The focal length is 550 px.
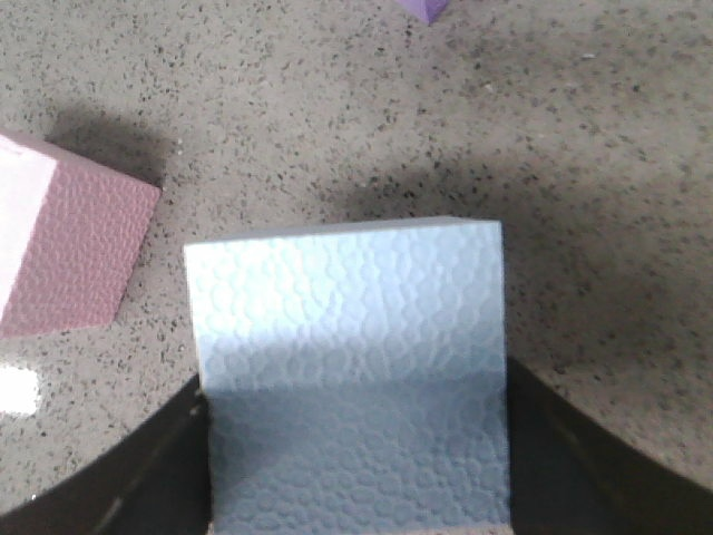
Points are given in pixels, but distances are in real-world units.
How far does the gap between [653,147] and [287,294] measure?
152mm

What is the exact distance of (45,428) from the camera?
0.765 feet

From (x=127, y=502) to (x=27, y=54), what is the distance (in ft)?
0.786

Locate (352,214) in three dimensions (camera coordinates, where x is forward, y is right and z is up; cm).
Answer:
(21.1, 0.0, 1.5)

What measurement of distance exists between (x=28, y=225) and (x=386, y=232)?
12.4cm

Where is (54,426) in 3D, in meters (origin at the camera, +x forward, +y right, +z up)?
(0.232, -0.126, -0.072)

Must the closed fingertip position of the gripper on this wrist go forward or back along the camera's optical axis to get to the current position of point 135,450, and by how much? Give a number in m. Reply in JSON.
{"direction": "back", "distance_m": 0.034}

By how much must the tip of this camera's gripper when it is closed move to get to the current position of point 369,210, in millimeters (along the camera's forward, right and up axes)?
(93, 3, 49)

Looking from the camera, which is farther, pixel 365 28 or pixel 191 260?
pixel 365 28

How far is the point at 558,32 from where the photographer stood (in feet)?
0.656

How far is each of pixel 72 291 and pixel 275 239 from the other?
12.8 centimetres

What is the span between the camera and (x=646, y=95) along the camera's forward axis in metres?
0.193

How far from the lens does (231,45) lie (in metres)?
0.225

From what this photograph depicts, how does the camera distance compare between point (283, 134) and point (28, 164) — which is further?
point (283, 134)

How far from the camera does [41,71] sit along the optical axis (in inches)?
9.49

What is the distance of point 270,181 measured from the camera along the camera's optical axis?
0.218m

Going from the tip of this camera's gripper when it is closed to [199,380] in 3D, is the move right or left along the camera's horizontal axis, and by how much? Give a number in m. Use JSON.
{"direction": "left", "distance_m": 0.032}

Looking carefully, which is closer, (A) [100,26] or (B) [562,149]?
(B) [562,149]

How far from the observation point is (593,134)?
0.196m

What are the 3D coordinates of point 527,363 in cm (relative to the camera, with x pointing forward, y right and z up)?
(19.7, 6.2, -3.9)

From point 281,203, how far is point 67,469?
0.469ft

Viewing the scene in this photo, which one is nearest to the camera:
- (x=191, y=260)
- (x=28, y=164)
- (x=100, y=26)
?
(x=191, y=260)

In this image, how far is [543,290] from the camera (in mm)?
197

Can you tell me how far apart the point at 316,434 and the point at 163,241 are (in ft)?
0.474

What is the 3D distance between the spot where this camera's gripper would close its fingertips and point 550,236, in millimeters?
112

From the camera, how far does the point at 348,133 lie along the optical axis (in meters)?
0.213

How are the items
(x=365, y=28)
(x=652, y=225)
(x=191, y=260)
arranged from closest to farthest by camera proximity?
1. (x=191, y=260)
2. (x=652, y=225)
3. (x=365, y=28)
